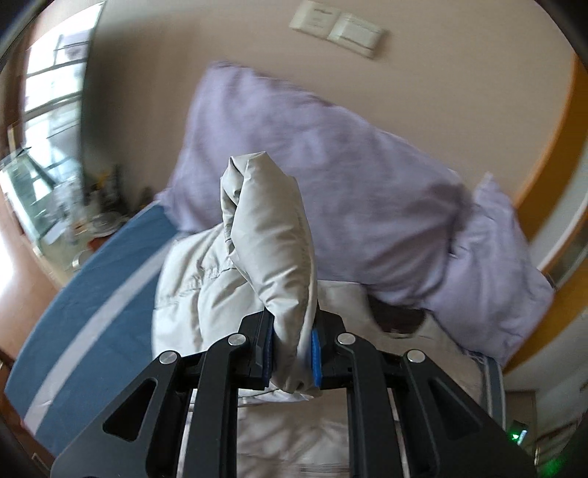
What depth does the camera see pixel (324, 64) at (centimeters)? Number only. 35.8
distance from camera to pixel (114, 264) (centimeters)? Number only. 29.4
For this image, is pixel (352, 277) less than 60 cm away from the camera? yes
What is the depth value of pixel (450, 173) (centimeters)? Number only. 36.8
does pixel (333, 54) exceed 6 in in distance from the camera yes
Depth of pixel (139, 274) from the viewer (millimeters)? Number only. 305
